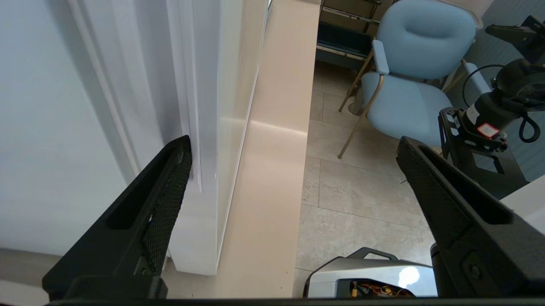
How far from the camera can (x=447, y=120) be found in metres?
0.686

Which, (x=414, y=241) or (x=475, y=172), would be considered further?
(x=414, y=241)

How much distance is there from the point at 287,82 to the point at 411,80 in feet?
4.389

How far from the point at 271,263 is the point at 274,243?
0.024 meters

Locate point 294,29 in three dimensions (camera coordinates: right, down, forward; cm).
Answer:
(5.2, -32.0, 69.8)

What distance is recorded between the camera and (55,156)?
0.142 metres

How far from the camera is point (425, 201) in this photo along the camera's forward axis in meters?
0.111

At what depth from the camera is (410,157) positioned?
0.401 feet

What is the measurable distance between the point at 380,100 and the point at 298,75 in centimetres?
99.1

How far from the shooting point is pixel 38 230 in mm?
228

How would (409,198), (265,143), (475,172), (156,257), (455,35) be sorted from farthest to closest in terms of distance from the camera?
(409,198) > (455,35) > (475,172) > (265,143) > (156,257)

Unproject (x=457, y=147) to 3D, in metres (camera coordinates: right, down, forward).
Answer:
(0.427, -0.021, 0.640)

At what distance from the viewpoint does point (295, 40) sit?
0.662 m

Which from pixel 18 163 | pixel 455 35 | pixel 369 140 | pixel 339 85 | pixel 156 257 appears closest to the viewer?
pixel 156 257

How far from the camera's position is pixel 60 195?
7.03 inches

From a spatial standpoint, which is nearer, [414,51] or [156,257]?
[156,257]

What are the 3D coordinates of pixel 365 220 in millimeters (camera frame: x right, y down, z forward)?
(517, 363, 1564)

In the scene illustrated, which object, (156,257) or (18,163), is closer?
(156,257)

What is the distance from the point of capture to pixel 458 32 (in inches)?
55.98

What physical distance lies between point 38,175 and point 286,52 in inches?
21.51

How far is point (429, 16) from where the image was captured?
138.2 centimetres

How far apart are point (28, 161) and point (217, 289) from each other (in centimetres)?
20.6

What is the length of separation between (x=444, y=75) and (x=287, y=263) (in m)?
1.709
